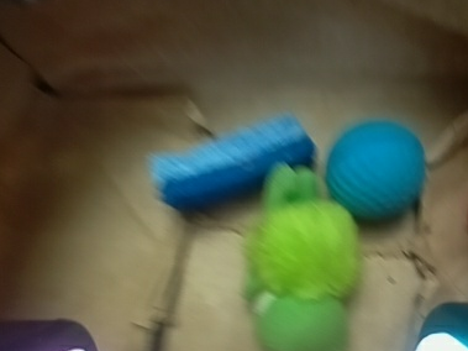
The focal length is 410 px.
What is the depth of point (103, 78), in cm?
21.0
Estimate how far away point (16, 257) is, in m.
0.194
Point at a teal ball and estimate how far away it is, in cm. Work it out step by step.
Pixel: (376, 171)
Opposite edges: (326, 171), (425, 171)
Apparent span = 425 − 326 = 99 px
Actual span ≈ 3.7 cm
Depth = focal length × actual span / apparent span = 410 × 3.7 / 99 = 15.3 cm
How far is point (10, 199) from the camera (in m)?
0.198
